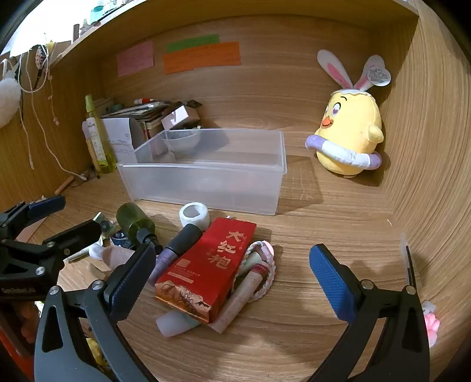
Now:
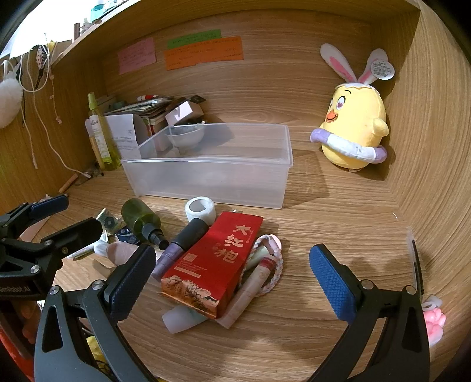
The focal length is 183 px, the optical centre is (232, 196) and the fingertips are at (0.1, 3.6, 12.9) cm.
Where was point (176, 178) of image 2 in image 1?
[171, 183]
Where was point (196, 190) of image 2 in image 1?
[191, 196]
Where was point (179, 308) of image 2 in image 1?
[172, 312]
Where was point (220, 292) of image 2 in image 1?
[213, 297]
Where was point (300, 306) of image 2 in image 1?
[293, 312]
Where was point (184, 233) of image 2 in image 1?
[178, 238]
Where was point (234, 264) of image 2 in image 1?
[227, 270]
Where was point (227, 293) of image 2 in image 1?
[219, 298]
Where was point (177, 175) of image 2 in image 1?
[173, 181]
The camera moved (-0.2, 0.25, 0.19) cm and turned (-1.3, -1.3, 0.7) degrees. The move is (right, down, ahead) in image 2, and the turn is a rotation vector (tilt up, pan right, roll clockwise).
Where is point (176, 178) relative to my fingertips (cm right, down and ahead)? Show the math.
Match in image 1: (171, 183)
Lens distortion: small
With the camera's turn undone = (171, 183) rotated by (1.3, 1.3, -0.7) degrees = (175, 180)
Disparity in y = 180 - 178 = 2 px, too small to triangulate
Depth by eye ≈ 25.6 cm
Right of the camera ≈ -8.1 cm
Down from the camera ≈ -2.5 cm
From the fingertips = (right, down, depth) - fingertips = (-8.1, -2.5, 25.6) - (0.1, 3.6, 12.9) = (-8.2, -6.1, 12.7) cm
Between the fingers? no
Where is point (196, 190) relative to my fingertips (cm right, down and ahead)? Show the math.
Match in image 1: (191, 196)
Lens distortion: small
With the camera's turn undone = (191, 196) rotated by (1.3, 1.3, -0.7) degrees = (195, 192)
Disparity in y = 192 - 190 = 2 px, too small to triangulate
Depth by eye ≈ 26.4 cm
Right of the camera = (x - centre x) * depth / focal length = (196 - 232) * 26.4 / 183 = -5.2 cm
Down from the camera = (y - centre y) * depth / focal length = (190 - 196) * 26.4 / 183 = -0.9 cm
From the fingertips = (right, down, depth) - fingertips = (-5.2, -0.9, 26.4) - (0.1, 3.6, 12.9) = (-5.3, -4.5, 13.5) cm
Between the fingers? no
